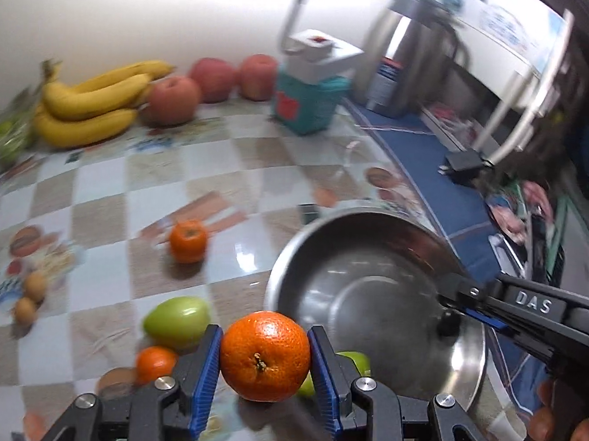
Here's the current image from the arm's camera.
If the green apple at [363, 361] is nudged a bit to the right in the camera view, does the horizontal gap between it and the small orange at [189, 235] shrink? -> no
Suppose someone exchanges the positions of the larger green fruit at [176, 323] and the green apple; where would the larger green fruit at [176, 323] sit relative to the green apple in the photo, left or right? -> right
